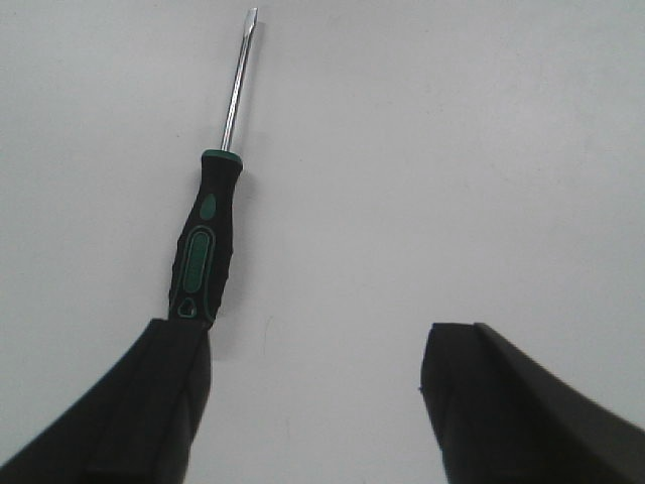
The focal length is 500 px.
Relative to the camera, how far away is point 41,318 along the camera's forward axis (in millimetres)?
303

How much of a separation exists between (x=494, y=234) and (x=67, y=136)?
278 mm

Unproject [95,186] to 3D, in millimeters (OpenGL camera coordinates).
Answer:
(-144, 24, -318)

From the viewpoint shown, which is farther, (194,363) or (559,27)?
(559,27)

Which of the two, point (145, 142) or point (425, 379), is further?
point (145, 142)

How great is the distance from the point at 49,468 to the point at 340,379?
0.24 m

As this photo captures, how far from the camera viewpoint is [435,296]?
0.30 m

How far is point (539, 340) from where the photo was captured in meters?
0.29

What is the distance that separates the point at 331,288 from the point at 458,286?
76 millimetres

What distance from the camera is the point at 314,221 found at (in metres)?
0.31

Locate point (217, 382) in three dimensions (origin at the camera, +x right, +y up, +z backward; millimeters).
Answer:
(-62, -93, -294)

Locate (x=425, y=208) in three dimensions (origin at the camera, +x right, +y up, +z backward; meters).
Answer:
(0.064, 0.010, -0.311)

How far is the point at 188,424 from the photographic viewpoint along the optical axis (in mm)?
94

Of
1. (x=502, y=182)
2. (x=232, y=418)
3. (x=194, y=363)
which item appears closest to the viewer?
(x=194, y=363)

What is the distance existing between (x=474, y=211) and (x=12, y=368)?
293 millimetres

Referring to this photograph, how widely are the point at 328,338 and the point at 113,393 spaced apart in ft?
0.72

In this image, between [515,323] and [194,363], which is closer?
[194,363]

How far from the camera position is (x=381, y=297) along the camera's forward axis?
11.87 inches

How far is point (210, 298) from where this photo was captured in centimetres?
27.8

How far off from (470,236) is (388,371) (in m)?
0.10

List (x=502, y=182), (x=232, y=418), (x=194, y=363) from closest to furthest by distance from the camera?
(x=194, y=363), (x=232, y=418), (x=502, y=182)

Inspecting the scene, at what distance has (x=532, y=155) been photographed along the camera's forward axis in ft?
1.04

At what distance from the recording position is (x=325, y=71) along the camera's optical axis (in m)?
0.33
